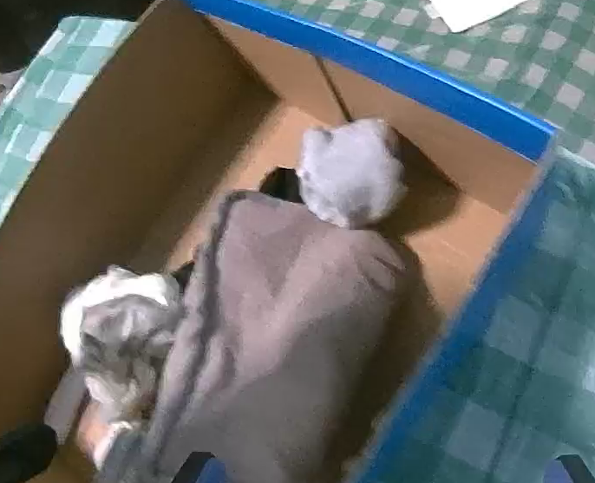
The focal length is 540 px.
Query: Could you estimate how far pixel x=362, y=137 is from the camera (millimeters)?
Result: 256
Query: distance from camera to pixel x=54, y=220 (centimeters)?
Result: 29.4
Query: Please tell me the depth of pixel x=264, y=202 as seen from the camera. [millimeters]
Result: 287
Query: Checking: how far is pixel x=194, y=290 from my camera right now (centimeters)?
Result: 25.4
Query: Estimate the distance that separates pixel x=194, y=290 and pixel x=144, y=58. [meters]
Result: 0.139
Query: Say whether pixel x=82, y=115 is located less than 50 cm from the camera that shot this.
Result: yes
